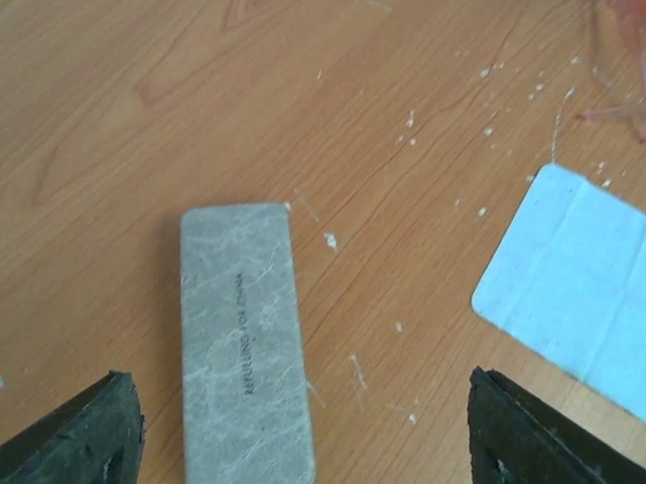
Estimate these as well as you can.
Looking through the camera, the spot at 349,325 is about 311 millimetres away.
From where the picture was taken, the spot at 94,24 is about 378 millimetres away.
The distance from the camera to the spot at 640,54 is 413 millimetres.
